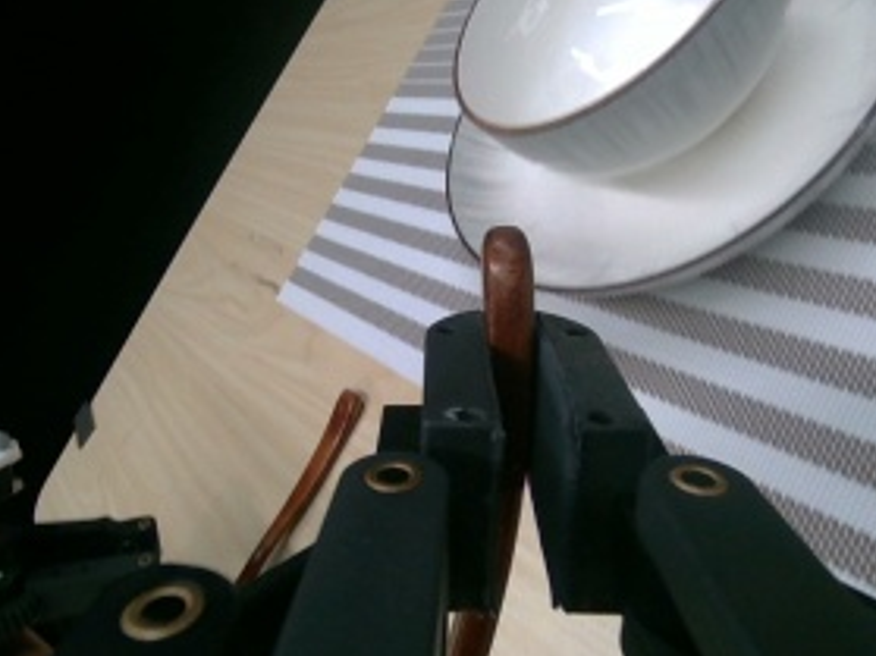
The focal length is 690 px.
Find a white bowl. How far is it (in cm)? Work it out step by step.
Pixel: (620, 39)
Opposite edges: (456, 58), (770, 58)
Apparent size = 770 - 456 = 314 px
True size ≈ 10.9 cm
Depth = focal length · true size / apparent size = 690 · 10.9 / 314 = 24.0 cm
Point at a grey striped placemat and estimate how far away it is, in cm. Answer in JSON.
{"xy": [868, 365], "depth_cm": 19.0}
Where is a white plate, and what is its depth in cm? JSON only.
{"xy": [632, 230], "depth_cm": 25.5}
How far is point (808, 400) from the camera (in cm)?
19.7
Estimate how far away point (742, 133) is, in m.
0.24
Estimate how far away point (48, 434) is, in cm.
107.3
